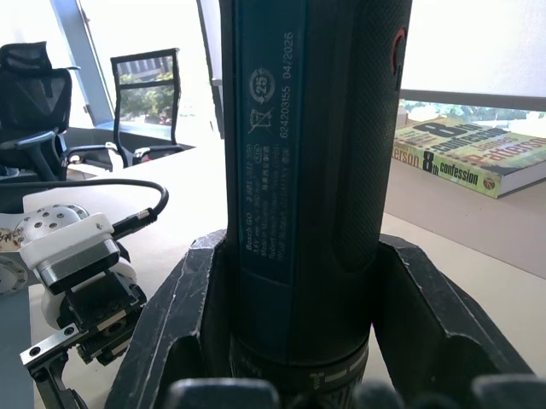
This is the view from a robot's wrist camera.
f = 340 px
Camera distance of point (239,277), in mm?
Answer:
~77 mm
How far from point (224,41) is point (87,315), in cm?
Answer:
~18.6 cm
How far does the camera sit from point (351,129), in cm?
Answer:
~6.0 cm
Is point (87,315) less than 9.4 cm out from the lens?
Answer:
no
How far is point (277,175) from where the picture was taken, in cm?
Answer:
~6.3 cm
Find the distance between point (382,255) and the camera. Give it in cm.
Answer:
~8.0 cm
